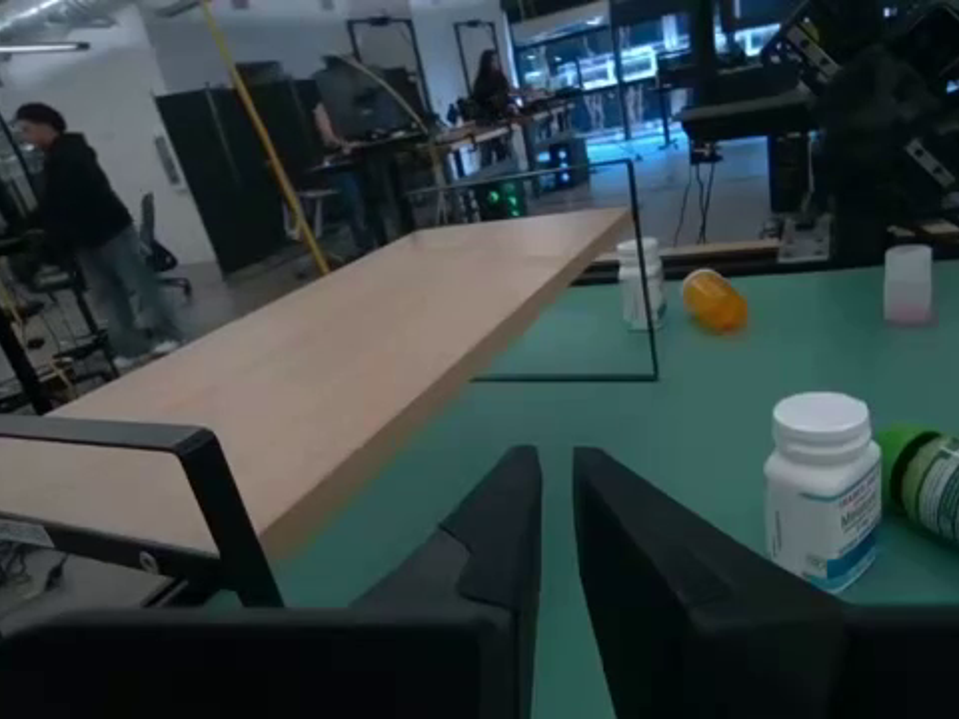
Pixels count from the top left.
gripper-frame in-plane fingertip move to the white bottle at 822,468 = 13.0 centimetres to the right; 8.1 centimetres down.
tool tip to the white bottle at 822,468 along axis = 15.0 centimetres.
